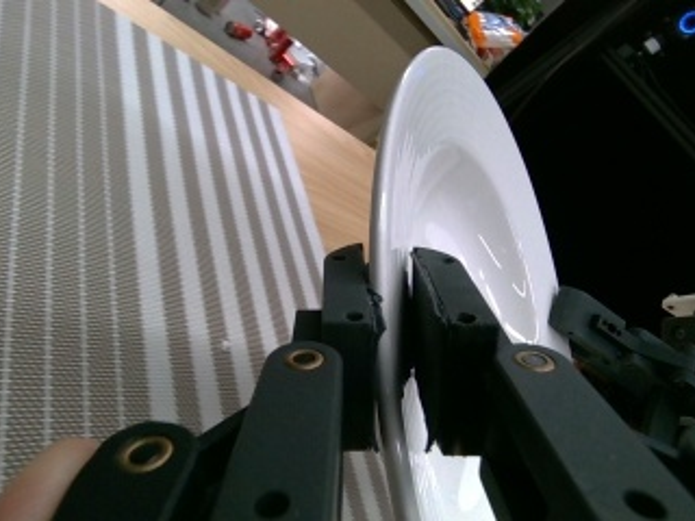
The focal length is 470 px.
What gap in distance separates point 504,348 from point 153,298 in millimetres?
184

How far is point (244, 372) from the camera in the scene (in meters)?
0.233

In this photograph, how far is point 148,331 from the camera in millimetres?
206

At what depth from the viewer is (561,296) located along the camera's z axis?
0.243 m

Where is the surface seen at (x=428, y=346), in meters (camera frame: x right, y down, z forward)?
(0.015, 0.015, 0.085)

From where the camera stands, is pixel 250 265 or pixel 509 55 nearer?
pixel 250 265

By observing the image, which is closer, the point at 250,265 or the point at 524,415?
the point at 524,415

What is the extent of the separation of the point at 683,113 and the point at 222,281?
1.526m

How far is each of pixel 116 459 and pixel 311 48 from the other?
6.450 feet

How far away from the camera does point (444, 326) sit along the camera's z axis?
7.8cm

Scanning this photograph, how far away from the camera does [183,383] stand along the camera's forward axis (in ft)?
0.670

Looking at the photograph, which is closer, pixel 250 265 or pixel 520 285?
pixel 520 285

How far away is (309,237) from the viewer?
0.348m

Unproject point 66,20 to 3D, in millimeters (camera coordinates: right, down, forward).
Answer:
(-164, -140, 273)

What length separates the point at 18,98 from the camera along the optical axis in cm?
21.8

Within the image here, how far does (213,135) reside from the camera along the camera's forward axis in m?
0.324

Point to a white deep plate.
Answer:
[457, 205]

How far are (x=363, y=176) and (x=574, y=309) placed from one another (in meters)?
0.296
